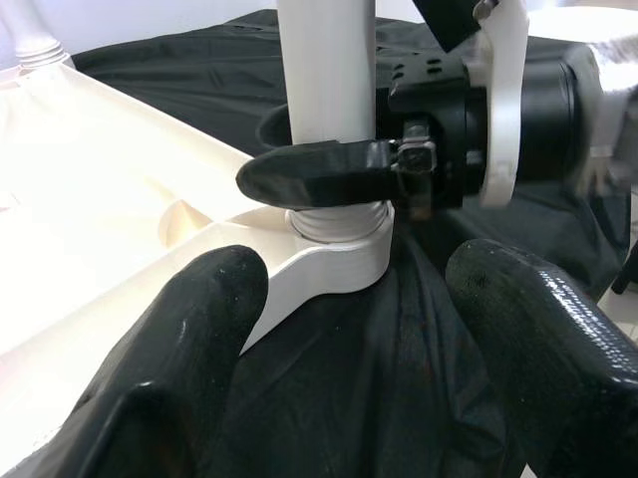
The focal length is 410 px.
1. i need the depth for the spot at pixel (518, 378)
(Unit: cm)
approx. 6.9 centimetres
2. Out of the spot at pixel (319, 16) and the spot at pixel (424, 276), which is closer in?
the spot at pixel (319, 16)
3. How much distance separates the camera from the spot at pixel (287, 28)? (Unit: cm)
approx. 15.0 centimetres
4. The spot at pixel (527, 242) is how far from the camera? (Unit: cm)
approx. 23.3 centimetres
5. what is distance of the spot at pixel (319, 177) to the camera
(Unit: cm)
approx. 14.8 centimetres
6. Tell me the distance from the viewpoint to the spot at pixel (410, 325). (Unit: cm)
approx. 19.3 centimetres
